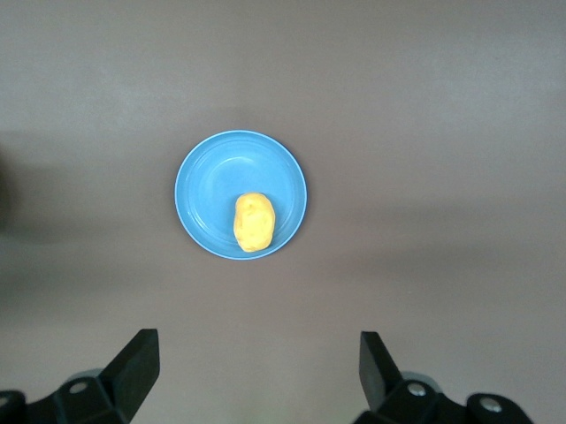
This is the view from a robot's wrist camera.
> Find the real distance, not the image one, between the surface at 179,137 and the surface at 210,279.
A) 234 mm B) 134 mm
A) 234 mm
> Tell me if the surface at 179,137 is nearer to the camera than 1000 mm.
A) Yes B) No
A) Yes
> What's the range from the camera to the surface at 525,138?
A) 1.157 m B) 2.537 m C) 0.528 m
C) 0.528 m
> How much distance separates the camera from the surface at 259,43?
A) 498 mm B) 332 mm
A) 498 mm
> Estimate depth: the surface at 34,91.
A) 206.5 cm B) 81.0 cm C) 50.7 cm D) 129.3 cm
C) 50.7 cm
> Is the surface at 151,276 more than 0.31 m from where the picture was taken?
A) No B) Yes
B) Yes
